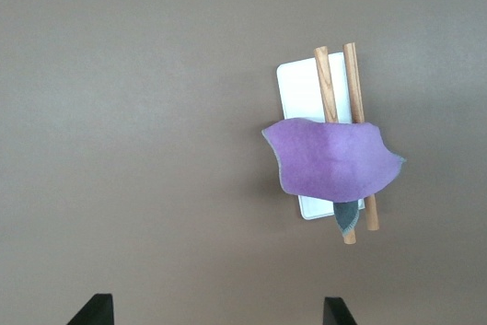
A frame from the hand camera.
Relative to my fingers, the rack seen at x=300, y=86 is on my right.
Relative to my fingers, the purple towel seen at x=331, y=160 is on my right.
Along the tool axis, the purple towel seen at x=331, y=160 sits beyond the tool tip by 0.263 meters.
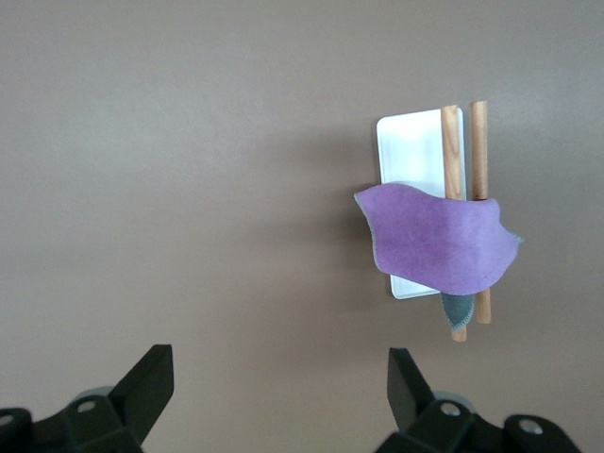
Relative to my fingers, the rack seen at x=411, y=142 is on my right.
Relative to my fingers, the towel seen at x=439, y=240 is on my right.
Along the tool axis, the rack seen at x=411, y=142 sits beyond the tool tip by 0.304 meters.
